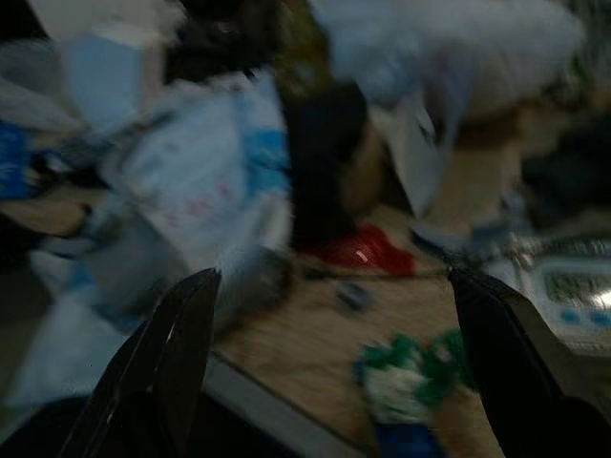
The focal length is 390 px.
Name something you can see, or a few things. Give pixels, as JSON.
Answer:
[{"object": "small green-and-white scrap", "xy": [401, 377]}, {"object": "red wrapper", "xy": [362, 250]}]

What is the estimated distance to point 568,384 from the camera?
63mm

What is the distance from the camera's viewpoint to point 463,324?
0.097 meters

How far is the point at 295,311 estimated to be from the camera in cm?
24.4

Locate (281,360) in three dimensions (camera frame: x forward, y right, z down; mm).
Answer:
(224, -14, 79)

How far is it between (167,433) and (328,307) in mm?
177

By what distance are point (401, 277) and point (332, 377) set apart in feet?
0.264

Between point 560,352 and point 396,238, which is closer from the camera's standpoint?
point 560,352

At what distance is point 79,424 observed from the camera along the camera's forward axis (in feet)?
0.208

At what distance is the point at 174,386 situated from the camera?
0.074 metres

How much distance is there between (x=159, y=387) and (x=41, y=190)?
394 millimetres

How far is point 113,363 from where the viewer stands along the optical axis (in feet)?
0.232

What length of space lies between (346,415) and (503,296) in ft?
0.467

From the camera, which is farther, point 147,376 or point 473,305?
point 473,305

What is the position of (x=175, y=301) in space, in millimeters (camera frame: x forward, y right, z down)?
(82, -28, 17)

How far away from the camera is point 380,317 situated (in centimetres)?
23.3

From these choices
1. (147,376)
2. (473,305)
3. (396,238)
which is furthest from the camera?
(396,238)

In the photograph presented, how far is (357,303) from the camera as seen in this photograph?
0.243m
